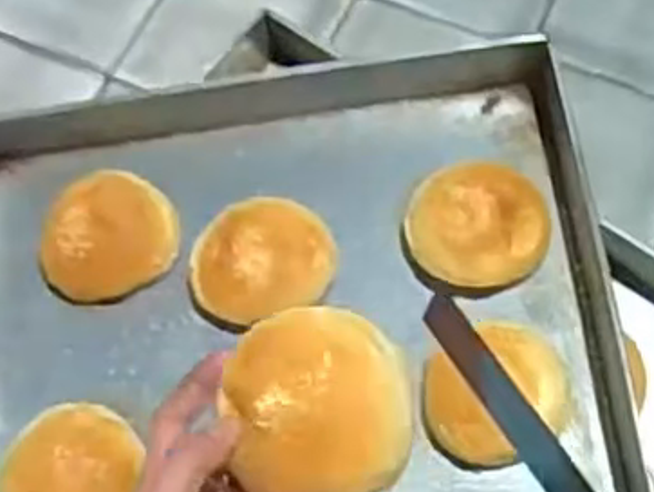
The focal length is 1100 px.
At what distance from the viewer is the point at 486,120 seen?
82.3cm

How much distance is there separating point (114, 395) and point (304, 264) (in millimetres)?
160

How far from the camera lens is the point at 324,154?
2.800ft

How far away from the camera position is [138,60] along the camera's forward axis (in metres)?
1.945

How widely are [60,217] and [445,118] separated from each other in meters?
0.288

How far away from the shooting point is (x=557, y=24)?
6.026ft

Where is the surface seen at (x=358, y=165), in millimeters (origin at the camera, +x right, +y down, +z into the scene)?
(25, -62, 847)

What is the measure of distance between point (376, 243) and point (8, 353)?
27.4 centimetres

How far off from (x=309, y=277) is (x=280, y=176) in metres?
0.124

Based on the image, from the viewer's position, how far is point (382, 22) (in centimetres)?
188.0

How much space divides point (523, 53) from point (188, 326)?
1.017 ft

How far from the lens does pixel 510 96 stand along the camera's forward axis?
0.826 metres

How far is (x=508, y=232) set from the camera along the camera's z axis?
74.7 cm

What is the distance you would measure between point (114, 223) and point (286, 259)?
0.428 feet

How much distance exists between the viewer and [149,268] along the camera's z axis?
79.9 cm

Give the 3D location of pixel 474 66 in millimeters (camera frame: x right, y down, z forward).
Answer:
(108, -133, 804)

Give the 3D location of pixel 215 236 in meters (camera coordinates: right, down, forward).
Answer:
(-0.076, -0.007, 0.769)

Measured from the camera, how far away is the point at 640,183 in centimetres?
165.8
